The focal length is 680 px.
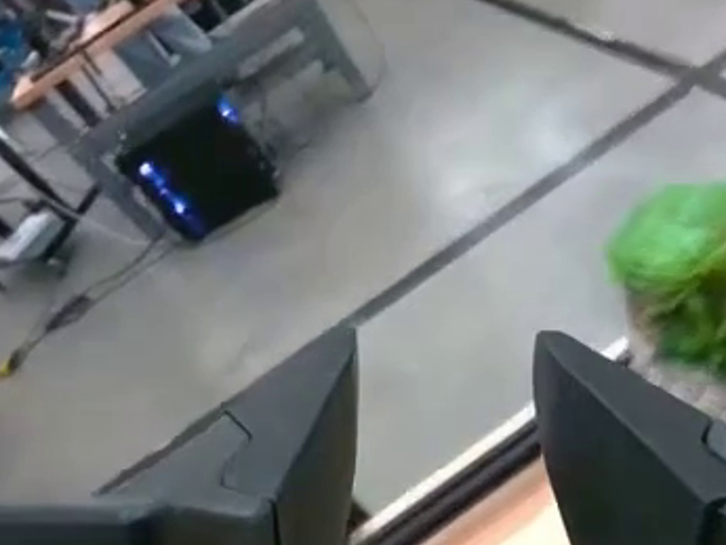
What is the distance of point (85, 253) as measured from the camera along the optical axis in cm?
341.2

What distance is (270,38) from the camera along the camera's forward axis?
2916 millimetres

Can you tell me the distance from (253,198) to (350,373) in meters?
2.855

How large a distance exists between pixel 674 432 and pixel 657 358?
337mm

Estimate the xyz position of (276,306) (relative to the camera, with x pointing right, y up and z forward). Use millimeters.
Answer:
(-290, -113, 2341)

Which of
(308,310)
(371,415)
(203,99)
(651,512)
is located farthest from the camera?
(203,99)

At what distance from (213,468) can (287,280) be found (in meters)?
2.362

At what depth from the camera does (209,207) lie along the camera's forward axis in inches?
113.46

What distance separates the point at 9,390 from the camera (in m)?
2.859

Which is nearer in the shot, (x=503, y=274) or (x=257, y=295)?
(x=503, y=274)

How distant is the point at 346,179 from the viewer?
2.680m

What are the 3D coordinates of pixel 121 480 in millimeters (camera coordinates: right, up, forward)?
(-736, -634, 2129)

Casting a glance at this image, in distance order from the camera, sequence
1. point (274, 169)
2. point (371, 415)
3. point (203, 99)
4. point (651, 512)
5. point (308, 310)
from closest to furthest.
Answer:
point (651, 512)
point (371, 415)
point (308, 310)
point (203, 99)
point (274, 169)

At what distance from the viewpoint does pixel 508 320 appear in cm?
177.6

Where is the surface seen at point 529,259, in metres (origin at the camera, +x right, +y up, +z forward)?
(0.464, 0.036, 1.881)

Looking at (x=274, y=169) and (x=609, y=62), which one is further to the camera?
(x=274, y=169)

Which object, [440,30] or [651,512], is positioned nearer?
[651,512]

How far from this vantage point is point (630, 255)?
404mm

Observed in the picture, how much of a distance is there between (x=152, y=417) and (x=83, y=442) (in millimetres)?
294

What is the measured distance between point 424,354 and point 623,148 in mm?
875

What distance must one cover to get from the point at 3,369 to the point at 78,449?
884 mm

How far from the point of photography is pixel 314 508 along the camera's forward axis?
0.074 meters

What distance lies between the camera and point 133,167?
2733mm
